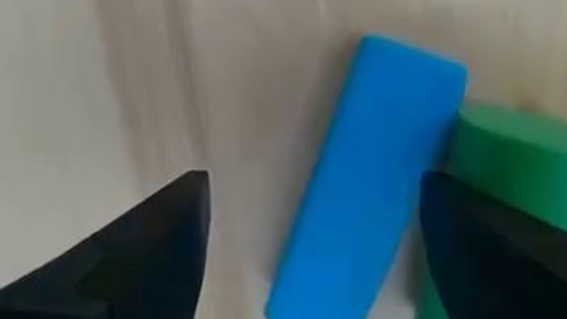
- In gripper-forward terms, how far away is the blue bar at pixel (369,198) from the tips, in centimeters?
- 0.9 cm
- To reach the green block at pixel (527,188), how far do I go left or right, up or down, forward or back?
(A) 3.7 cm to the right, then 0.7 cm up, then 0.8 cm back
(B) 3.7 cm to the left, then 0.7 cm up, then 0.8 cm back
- (A)
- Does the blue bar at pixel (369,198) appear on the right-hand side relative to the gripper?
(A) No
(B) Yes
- (B)
